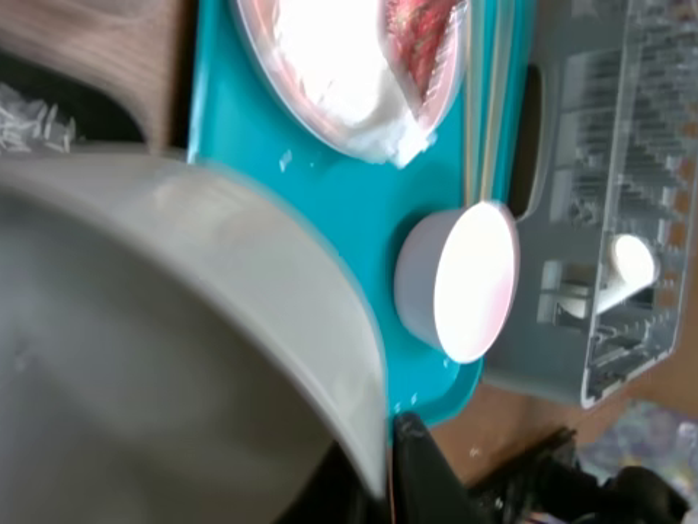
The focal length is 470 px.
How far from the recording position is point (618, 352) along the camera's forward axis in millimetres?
624

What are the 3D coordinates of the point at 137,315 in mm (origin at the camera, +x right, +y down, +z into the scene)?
(-55, 14, 129)

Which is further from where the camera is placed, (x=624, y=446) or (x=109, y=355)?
(x=624, y=446)

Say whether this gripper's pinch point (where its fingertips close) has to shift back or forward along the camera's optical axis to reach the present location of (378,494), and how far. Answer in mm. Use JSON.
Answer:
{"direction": "back", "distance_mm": 29}

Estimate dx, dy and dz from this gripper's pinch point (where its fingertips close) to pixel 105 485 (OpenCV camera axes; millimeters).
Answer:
(-70, 24, 32)

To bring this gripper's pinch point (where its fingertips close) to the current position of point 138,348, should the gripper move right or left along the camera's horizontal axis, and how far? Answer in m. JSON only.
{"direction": "left", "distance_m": 0.063}

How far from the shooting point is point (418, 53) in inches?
11.15

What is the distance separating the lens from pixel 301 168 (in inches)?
10.87

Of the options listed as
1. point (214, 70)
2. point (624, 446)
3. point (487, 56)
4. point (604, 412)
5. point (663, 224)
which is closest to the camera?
point (214, 70)

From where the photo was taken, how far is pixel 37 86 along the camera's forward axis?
18.5 cm

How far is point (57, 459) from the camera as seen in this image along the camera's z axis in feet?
0.411

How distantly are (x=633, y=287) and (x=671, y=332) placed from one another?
1.303 ft

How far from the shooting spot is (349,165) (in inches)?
11.90

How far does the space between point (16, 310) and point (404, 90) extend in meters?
0.220

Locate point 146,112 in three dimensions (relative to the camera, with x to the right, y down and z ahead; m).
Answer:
(-0.088, -0.065, 0.214)

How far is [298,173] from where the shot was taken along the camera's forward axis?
0.275 m

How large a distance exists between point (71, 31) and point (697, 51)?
802mm

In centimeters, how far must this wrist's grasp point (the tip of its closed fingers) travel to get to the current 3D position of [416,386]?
30.5

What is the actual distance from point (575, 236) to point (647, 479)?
0.281 metres

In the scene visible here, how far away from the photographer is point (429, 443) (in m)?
0.076

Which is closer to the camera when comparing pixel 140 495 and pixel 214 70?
pixel 140 495

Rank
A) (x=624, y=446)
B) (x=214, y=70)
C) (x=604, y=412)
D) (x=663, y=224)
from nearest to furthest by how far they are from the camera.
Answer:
(x=214, y=70) < (x=663, y=224) < (x=604, y=412) < (x=624, y=446)

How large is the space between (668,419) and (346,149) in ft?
3.298

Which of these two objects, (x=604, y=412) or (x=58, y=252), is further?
(x=604, y=412)

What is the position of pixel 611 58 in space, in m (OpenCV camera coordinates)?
(0.229, -0.178, 0.394)

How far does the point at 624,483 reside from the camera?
1.526 ft

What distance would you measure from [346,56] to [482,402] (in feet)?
1.203
